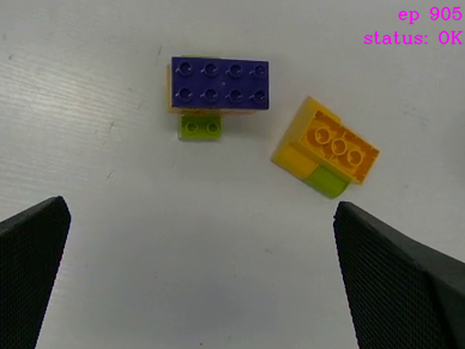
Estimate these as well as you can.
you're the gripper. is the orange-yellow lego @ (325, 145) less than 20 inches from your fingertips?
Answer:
Yep
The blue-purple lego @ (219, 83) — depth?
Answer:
11.6 inches
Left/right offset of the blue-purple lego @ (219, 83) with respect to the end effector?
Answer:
Right: 0.2 inches
